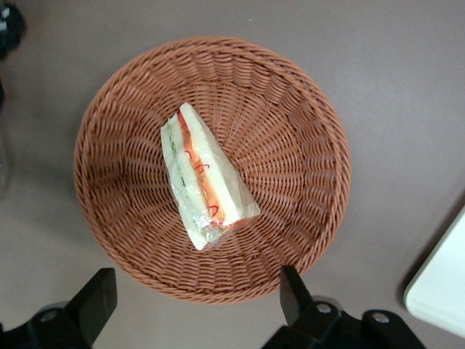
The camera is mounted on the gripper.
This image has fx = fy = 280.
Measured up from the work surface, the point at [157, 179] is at 15 mm.
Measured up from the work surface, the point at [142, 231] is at 18 mm.
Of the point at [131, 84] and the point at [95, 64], the point at [131, 84] is higher.
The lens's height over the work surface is 341 mm.
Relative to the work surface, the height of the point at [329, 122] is 57 mm.
